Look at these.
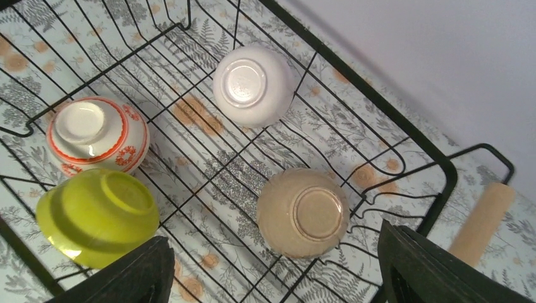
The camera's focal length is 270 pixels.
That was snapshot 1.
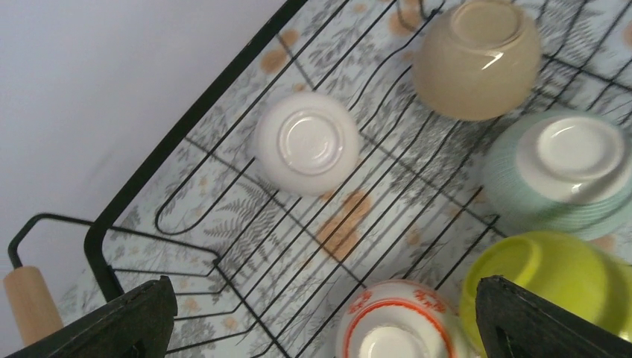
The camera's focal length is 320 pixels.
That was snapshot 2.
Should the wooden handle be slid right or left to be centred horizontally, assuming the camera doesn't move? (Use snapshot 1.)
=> Left.
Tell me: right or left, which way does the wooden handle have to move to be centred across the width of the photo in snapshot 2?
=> Right.
